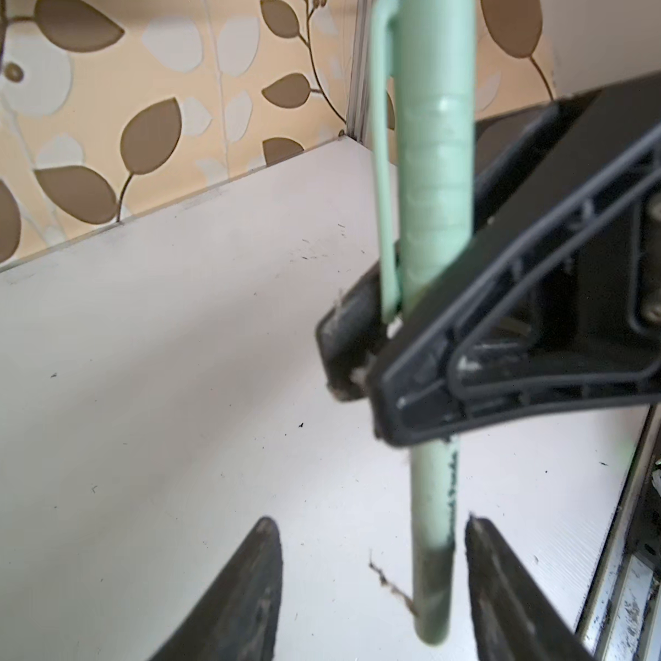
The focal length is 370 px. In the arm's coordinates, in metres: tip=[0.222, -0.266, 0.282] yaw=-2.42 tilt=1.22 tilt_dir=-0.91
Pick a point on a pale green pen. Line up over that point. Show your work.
Pale green pen: at (432, 542)
Going straight down, the gripper lands at: (376, 537)
Offset right in the image ≈ 0.012 m
Offset up in the image ≈ -0.004 m
Image right, in the arm's axes = (cos(yaw), sin(yaw)) = (cos(-2.42), sin(-2.42)) = (-0.751, -0.661)
Image up, in the arm's axes = (-sin(yaw), cos(yaw)) = (0.661, -0.751)
Move = offset right × image right + offset up × image up = 0.012 × (-0.751, -0.661) + (-0.004) × (0.661, -0.751) = (-0.012, -0.005) m
Goal = tip + move = (0.222, -0.266) + (-0.012, -0.005) = (0.210, -0.271) m
Length of the move = √((-0.012)² + (-0.005)²) = 0.013 m
Lined up before moving (within 0.02 m)? 0.013 < 0.02, so yes
